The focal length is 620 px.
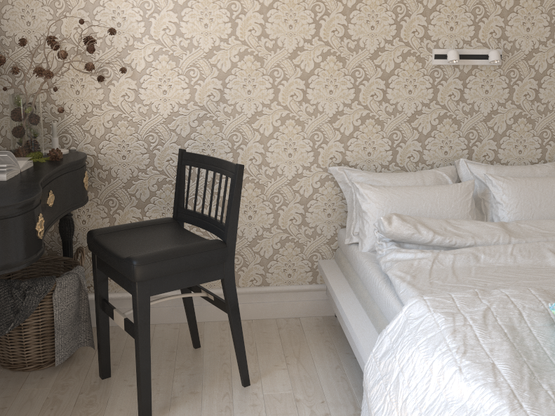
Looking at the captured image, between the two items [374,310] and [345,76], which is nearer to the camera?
[374,310]

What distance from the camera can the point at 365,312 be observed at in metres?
2.37

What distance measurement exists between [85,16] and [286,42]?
87 centimetres

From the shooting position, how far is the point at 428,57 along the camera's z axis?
278cm

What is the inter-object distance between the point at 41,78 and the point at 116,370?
1257 mm

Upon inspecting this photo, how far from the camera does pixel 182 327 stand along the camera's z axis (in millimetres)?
2901

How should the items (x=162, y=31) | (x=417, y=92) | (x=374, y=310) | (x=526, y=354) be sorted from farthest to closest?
(x=417, y=92) > (x=162, y=31) > (x=374, y=310) > (x=526, y=354)

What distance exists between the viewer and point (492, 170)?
2.81 metres

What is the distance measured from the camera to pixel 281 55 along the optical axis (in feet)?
8.90

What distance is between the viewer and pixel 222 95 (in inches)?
107

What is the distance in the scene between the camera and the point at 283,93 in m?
2.76

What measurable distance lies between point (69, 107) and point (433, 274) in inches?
65.7

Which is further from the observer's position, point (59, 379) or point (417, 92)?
point (417, 92)

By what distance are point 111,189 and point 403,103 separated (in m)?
1.39

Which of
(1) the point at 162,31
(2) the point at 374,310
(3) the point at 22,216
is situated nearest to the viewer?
(3) the point at 22,216

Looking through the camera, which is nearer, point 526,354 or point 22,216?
point 526,354

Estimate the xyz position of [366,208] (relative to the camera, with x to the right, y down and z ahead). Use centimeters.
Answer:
(37, 0, 260)

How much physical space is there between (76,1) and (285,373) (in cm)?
176

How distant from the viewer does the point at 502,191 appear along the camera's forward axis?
2659 mm

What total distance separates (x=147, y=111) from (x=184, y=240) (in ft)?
2.44

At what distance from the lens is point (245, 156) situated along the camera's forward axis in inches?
110

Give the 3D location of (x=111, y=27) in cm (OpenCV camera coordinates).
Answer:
(-71, -77, 261)

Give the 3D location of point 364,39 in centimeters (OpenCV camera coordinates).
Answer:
(39, -76, 273)
